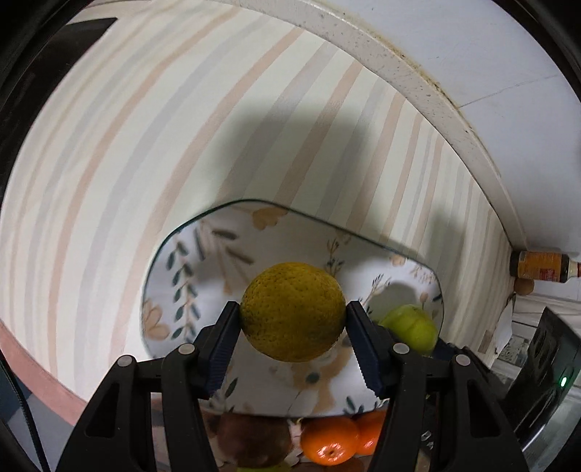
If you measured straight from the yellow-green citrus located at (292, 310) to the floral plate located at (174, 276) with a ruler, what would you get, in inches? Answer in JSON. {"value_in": 3.3}
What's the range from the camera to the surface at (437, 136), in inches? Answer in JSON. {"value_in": 8.8}
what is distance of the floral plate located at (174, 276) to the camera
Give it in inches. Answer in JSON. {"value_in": 5.1}
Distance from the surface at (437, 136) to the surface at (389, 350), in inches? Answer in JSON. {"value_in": 11.2}
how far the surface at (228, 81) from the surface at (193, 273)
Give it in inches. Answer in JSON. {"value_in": 6.3}
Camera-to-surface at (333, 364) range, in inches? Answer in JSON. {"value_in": 7.1}
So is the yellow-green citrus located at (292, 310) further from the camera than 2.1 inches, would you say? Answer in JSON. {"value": true}
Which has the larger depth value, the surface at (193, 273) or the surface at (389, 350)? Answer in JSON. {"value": "surface at (193, 273)"}
